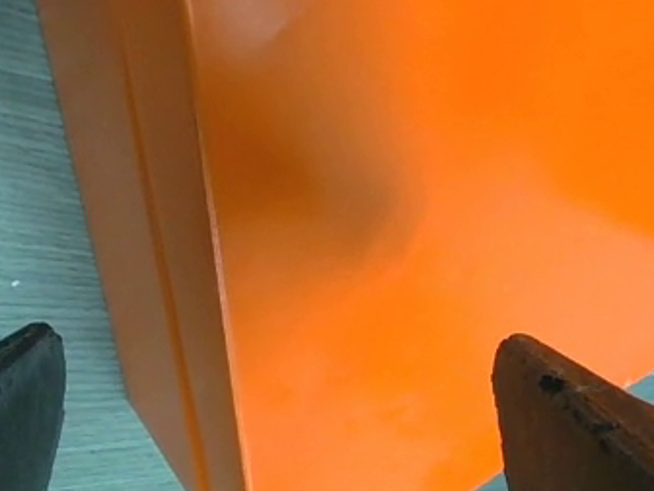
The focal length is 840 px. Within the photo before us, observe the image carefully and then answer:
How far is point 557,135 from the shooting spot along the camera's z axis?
0.575 ft

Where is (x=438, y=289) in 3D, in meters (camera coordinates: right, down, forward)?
(0.024, 0.009, 0.180)

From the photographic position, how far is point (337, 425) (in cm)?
18.2

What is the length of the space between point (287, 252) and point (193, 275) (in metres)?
0.017

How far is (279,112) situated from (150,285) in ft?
0.205

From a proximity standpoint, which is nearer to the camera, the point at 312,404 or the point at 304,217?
the point at 304,217

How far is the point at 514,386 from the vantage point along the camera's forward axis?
135mm

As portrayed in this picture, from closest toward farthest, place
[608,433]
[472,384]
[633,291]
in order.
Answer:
[608,433] < [472,384] < [633,291]

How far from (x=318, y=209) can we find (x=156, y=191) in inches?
1.12

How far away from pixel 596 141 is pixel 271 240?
8.3 cm

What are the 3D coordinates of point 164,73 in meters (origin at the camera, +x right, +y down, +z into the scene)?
(-0.024, -0.025, 0.121)

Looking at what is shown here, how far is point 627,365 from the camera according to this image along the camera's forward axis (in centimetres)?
26.4

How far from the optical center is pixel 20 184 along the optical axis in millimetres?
192

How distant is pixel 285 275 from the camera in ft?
0.491

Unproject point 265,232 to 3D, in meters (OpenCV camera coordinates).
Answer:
(-0.010, -0.002, 0.141)

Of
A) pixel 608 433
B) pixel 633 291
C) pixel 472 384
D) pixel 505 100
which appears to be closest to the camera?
pixel 608 433

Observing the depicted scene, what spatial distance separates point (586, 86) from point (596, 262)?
0.191ft

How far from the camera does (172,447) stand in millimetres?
224

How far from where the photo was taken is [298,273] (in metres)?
0.151

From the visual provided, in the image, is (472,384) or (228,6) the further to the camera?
(472,384)

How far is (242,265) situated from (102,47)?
44 mm

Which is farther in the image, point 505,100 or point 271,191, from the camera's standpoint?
point 505,100

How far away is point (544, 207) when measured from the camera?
18.7 centimetres
